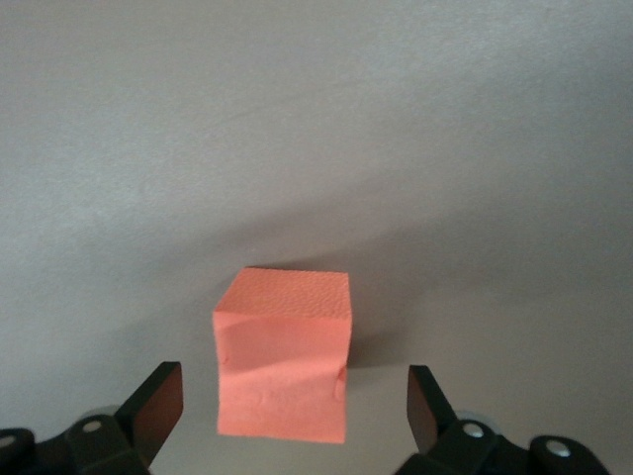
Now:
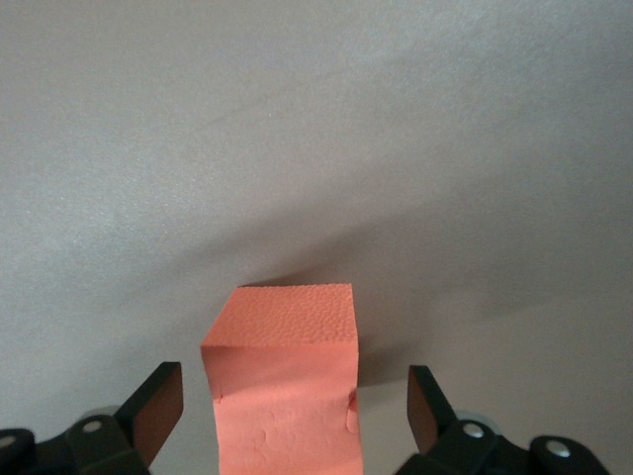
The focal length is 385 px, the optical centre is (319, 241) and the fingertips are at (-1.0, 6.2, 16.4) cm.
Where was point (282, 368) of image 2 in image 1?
[282, 337]
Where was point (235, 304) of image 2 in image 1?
[243, 281]
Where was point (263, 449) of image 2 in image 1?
[259, 409]
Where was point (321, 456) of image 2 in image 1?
[309, 419]
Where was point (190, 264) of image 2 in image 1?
[203, 243]
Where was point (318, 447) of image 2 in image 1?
[308, 411]
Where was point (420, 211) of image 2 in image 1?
[415, 213]
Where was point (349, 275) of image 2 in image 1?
[346, 266]
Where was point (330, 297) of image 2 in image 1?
[329, 282]
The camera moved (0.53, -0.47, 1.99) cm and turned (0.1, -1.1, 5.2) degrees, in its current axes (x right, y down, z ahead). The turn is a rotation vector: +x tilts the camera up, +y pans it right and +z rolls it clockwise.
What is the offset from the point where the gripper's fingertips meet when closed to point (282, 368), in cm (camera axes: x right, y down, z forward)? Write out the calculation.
Match in image 1: (282, 337)
Lens distortion: small
Corrected for the turn = (282, 337) rotated by (-0.1, 1.1, -5.2) degrees = (298, 340)
Disparity in y = 340 - 368 = -28 px
Pixels from centre = 340 - 241 = 99 px
Depth = (focal length * move down - pixels from centre * move ahead) / disparity = (385 * (-0.47) - 99 * 1.99) / (-28) = (-180.95 - 197.01) / (-28) = -377.96 / (-28) = 13.5 cm
Right of the camera = (x - centre x) * depth / focal length = (282 - 319) * 13.5 / 385 = -1.3 cm
Down from the camera = (y - centre y) * depth / focal length = (368 - 241) * 13.5 / 385 = 4.5 cm
From the fingertips = (right, down, depth) - fingertips = (-1.3, 4.5, 13.5) - (-1.0, 6.2, 16.4) = (-0.3, -1.7, -2.9) cm
Between the fingers? no
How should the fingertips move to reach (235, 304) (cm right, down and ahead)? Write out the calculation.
Match in image 1: (243, 281)
Lens distortion: small
Corrected for the turn = (243, 281) rotated by (-0.1, 1.1, -5.2) degrees = (255, 288)
Disparity in x = 255 - 235 = 20 px
Pixels from centre = 255 - 319 = -64 px
Depth = (focal length * move right - pixels from centre * move ahead) / disparity = (385 * 0.53 - (-64) * 1.99) / 20 = (204.05 - (-127.36)) / 20 = 331.41 / 20 = 16.6 cm
Right of the camera = (x - centre x) * depth / focal length = (235 - 319) * 16.6 / 385 = -3.6 cm
Down from the camera = (y - centre y) * depth / focal length = (304 - 241) * 16.6 / 385 = 2.7 cm
From the fingertips = (right, down, depth) - fingertips = (-3.6, 2.7, 16.6) - (-1.0, 6.2, 16.4) = (-2.6, -3.5, 0.2) cm
Between the fingers? no
